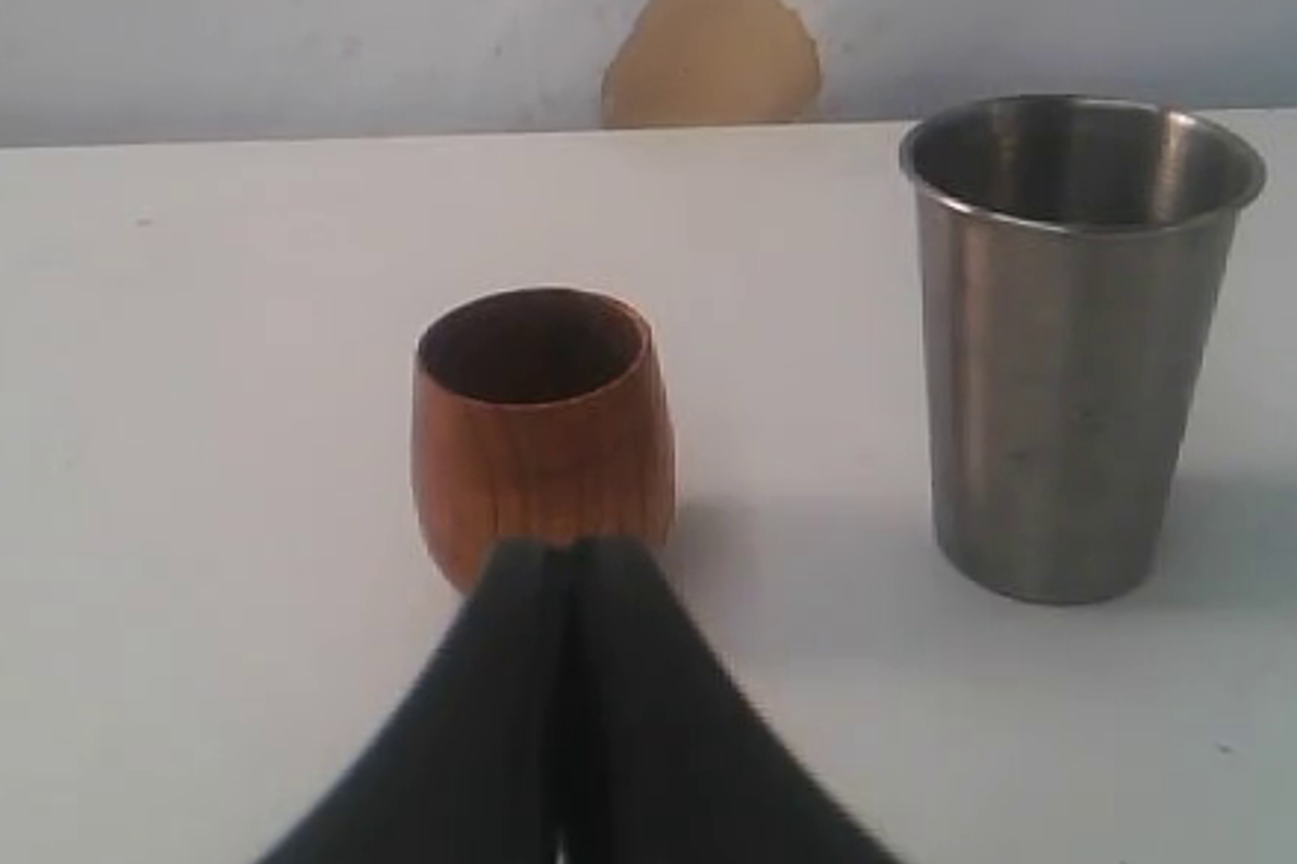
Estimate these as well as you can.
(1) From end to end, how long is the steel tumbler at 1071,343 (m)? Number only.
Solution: 0.142
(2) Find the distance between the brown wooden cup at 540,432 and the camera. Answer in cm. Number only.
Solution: 38.3
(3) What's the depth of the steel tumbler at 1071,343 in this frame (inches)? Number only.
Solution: 14.1
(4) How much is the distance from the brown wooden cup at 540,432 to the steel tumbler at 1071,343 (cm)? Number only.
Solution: 13.5
